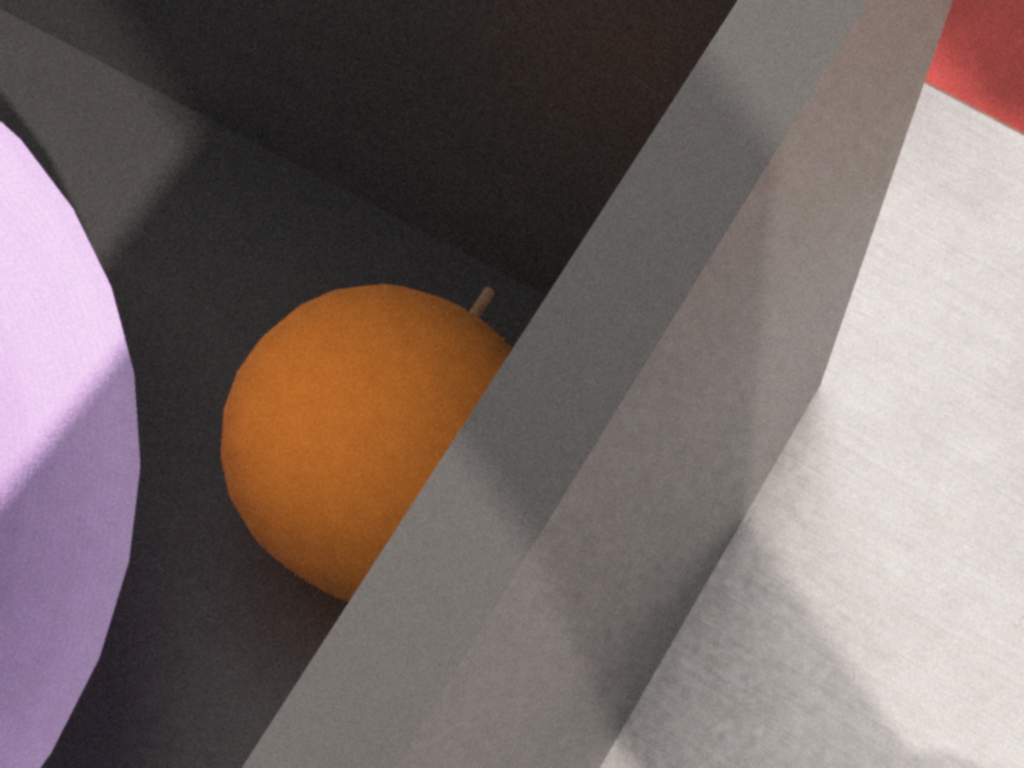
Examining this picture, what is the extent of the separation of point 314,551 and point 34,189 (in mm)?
90

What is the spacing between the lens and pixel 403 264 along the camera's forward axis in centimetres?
47.9

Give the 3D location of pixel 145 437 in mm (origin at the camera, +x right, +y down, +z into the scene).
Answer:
(-81, 12, 462)

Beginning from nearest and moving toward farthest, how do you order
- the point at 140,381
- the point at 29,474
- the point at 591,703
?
the point at 591,703
the point at 29,474
the point at 140,381

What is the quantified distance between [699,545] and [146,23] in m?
0.178

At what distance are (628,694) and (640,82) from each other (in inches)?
4.75

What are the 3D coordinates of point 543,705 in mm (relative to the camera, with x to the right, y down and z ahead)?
(4, 46, 297)

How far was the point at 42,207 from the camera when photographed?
40.9 cm

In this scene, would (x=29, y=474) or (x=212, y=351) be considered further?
(x=212, y=351)

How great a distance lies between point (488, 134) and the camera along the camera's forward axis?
42.6cm

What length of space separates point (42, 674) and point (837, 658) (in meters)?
0.169

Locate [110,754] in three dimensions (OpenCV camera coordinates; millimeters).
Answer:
(-83, 77, 433)

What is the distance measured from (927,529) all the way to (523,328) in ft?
0.328

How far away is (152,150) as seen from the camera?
0.491m

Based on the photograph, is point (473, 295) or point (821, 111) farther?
point (473, 295)

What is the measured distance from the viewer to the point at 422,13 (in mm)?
399

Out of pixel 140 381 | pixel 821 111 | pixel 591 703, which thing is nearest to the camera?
pixel 821 111

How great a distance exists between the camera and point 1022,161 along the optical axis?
0.494 metres

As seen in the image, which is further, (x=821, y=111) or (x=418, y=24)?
(x=418, y=24)

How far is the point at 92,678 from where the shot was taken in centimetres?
43.9

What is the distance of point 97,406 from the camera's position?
395 millimetres

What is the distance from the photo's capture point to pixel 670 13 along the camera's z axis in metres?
0.354

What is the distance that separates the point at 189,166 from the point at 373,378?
11.8 centimetres
